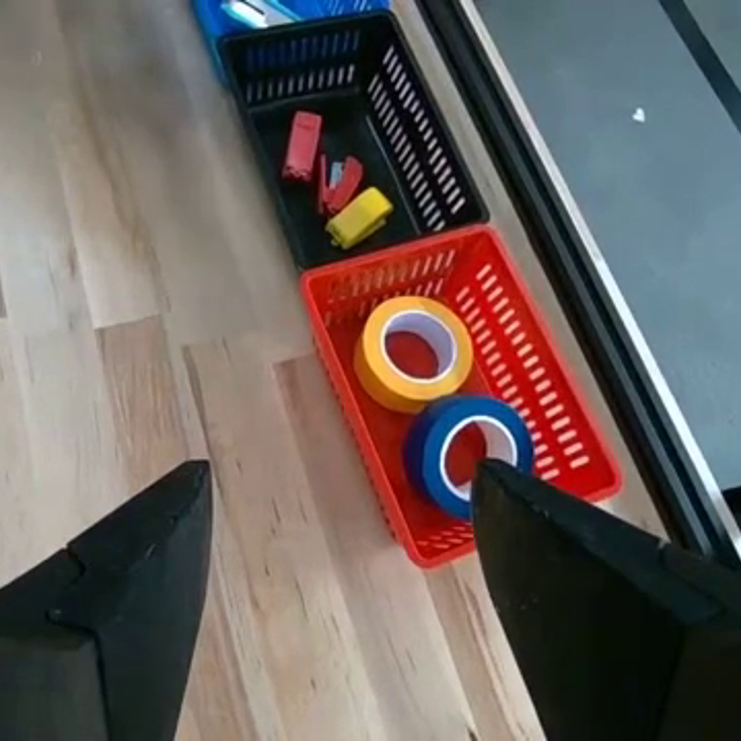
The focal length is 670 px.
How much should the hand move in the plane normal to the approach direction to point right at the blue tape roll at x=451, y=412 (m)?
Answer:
Right 0.072 metres, down 0.080 metres
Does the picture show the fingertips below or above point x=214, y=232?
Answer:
Below
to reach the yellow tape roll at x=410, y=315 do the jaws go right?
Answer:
Yep
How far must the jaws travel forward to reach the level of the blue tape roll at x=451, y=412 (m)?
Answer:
0.206 metres
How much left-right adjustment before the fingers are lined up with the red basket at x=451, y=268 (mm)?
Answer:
Right 84 millimetres
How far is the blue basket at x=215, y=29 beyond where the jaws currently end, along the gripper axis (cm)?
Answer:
33.8 centimetres
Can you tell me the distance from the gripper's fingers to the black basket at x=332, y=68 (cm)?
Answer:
38.3 centimetres
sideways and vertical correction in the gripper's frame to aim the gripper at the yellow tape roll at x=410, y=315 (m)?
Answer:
Right 0.059 metres, down 0.046 metres
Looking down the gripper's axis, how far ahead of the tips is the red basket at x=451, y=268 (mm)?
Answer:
278 millimetres
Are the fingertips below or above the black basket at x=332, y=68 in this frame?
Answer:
Below
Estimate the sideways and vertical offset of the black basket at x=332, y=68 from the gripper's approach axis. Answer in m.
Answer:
Right 0.019 metres, up 0.088 metres
